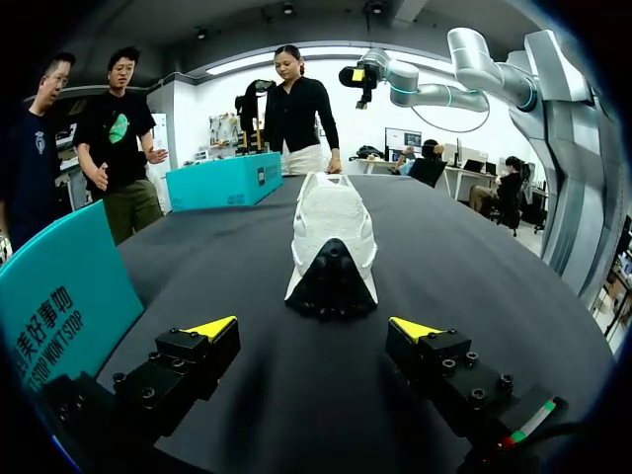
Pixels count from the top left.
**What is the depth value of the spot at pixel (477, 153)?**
2.5 m.

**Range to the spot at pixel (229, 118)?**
2.9 m.

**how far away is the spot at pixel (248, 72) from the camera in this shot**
2.6 m.

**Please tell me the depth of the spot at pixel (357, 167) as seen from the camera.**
2.9 m.

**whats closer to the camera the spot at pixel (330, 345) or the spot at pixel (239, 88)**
The spot at pixel (330, 345).

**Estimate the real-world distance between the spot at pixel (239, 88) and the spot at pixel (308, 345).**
3.9 m.

